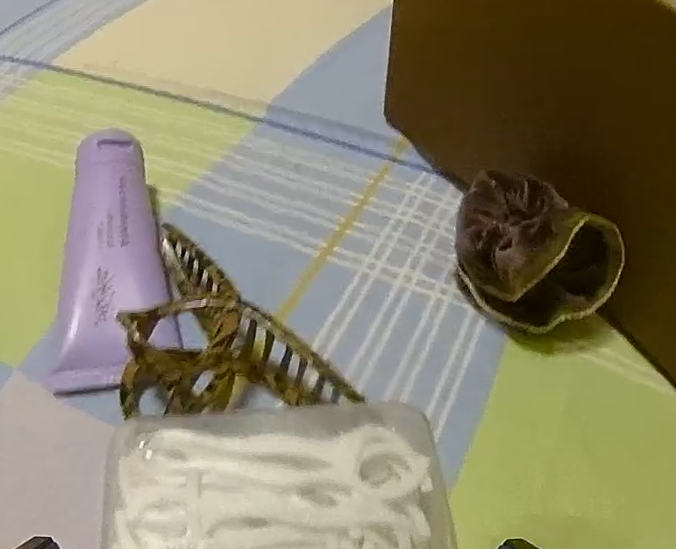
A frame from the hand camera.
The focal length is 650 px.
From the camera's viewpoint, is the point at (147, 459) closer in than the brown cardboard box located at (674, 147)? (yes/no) Yes
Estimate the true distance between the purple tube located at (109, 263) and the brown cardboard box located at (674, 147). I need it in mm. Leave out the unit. 179
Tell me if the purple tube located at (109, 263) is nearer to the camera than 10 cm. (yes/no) No
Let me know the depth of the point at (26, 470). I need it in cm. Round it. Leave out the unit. 17
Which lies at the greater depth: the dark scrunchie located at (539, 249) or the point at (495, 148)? point at (495, 148)
